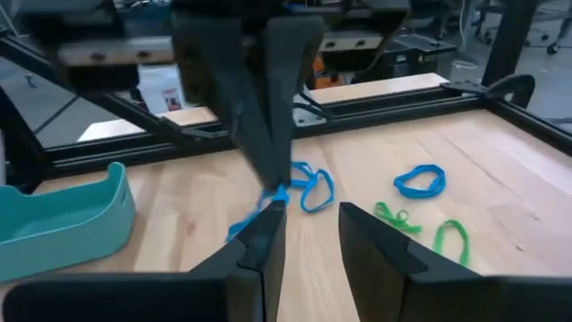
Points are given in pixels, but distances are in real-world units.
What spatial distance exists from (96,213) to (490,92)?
61.6 centimetres

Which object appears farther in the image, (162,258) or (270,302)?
(162,258)

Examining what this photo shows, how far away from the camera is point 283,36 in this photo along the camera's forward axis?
0.134 m

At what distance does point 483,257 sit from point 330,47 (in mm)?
238

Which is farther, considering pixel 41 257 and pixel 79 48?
pixel 41 257

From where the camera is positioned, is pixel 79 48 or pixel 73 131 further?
pixel 73 131

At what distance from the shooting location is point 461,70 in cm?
282.8

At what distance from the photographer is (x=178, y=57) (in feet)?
0.425

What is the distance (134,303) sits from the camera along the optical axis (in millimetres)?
35

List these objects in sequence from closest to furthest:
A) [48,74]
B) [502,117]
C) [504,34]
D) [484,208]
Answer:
[484,208] < [48,74] < [502,117] < [504,34]

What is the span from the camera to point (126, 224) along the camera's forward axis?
1.014ft

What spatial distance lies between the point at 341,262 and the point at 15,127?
0.447 m

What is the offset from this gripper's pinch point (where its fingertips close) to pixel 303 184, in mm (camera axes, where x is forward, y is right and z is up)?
(258, 10, -9)

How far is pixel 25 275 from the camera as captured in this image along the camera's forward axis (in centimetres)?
28.1

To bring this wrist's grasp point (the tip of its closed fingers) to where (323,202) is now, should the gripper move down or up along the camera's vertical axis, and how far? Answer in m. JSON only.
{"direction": "down", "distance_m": 0.028}

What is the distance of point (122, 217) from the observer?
0.302m

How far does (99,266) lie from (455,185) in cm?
40.3

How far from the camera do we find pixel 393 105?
50.2 centimetres

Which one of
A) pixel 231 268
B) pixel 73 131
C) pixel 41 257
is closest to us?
pixel 231 268

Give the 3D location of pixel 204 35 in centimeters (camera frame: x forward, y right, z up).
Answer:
(12.3, -3.6, 5.4)

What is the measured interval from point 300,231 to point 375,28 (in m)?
0.209

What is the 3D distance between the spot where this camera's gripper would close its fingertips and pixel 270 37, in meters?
0.081

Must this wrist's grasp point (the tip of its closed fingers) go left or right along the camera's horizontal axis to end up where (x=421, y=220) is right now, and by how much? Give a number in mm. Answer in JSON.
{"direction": "right", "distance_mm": 131}

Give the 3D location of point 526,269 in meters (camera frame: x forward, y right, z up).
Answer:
(0.251, 0.210, -0.094)

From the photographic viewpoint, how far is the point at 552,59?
2.903 m

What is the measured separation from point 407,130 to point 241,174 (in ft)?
0.882

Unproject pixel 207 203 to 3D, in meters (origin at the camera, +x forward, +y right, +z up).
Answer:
(0.357, -0.098, -0.050)
